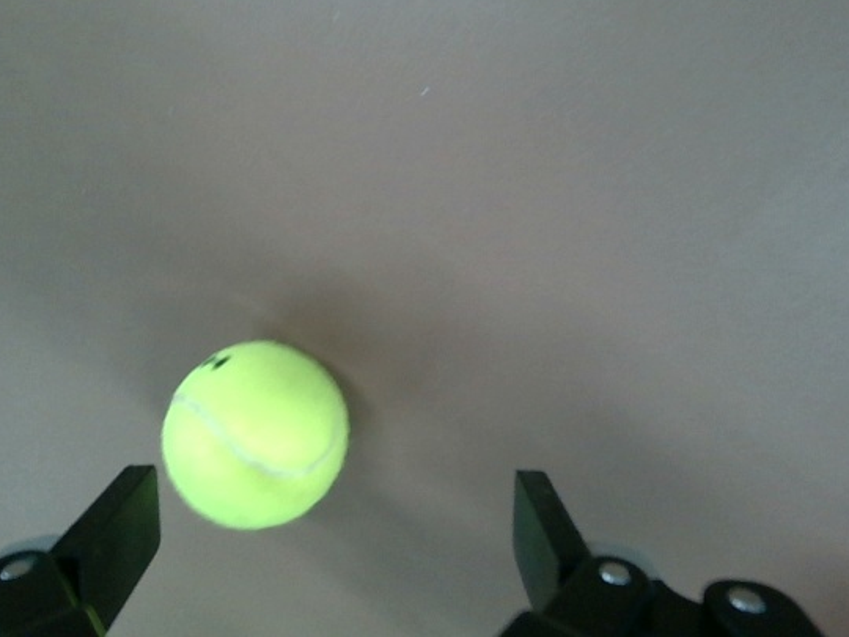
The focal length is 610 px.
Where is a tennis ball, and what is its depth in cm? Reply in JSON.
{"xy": [257, 420], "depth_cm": 19.4}
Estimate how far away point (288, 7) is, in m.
0.224
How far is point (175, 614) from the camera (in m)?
0.288
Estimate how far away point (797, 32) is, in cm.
20.4
